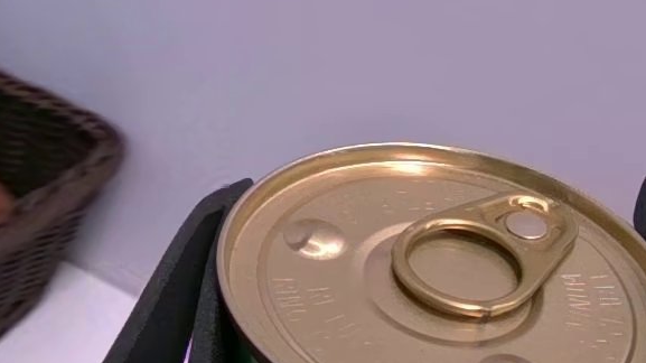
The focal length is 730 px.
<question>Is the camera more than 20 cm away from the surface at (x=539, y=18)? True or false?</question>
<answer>true</answer>
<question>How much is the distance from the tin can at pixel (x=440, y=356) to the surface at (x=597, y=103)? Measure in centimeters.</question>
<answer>roughly 23.8 cm</answer>
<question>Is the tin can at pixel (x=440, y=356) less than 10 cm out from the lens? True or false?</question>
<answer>true</answer>
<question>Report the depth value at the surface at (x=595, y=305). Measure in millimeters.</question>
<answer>roughly 94 mm</answer>
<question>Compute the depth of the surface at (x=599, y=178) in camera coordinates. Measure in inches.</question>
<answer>roughly 12.0 in</answer>
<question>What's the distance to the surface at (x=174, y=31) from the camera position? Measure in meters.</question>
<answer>roughly 0.370 m</answer>
